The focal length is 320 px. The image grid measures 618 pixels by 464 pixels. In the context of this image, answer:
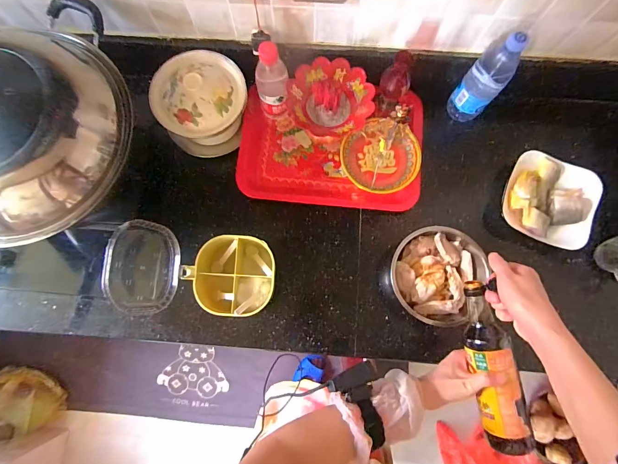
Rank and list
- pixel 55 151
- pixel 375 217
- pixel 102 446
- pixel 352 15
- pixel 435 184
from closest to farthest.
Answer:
pixel 55 151
pixel 352 15
pixel 375 217
pixel 435 184
pixel 102 446

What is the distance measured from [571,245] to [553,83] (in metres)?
0.349

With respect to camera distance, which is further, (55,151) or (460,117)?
(460,117)

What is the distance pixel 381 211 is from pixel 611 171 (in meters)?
0.498

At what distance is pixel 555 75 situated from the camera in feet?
2.269

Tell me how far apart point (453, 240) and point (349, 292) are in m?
0.222

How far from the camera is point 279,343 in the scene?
2.048 ft

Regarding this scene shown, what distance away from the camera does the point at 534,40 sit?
597 mm

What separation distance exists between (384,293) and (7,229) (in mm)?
675

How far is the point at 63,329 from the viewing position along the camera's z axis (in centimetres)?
62.1

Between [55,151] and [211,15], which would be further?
[211,15]

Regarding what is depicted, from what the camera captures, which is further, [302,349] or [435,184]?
[435,184]

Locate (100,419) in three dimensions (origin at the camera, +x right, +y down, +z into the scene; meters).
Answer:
(-0.848, 0.766, 1.280)

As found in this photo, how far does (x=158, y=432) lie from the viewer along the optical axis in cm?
133.1

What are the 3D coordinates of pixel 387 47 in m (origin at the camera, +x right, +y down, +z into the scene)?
(0.150, -0.352, 0.626)

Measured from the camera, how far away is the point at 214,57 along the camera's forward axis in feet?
2.082

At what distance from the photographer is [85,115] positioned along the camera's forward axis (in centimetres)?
49.5

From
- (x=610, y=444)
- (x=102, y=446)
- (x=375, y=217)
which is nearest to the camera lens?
(x=610, y=444)

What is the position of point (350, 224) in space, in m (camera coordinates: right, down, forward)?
(0.086, -0.016, 0.675)

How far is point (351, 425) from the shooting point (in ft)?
1.362

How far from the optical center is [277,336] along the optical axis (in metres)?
0.627

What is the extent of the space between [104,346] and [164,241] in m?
1.162

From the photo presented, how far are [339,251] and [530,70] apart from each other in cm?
56.1
